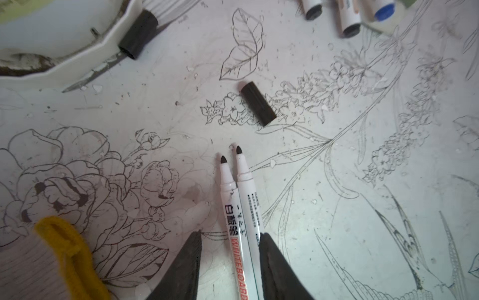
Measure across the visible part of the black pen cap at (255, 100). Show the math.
Real span ~ 3.4 cm
Endpoints: (245, 85), (270, 122)
Span in pixels = sqrt((270 - 245)**2 + (122 - 85)**2) = 45 px
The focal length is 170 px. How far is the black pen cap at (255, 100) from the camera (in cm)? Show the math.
Distance from the camera = focal length * real span / span in pixels = 170 * 3.4 / 45 = 12.8 cm
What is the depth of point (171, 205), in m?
0.127
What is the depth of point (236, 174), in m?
0.136
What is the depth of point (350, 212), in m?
0.146
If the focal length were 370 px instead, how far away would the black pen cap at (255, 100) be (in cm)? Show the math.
Distance from the camera = focal length * real span / span in pixels = 370 * 3.4 / 45 = 28.0 cm
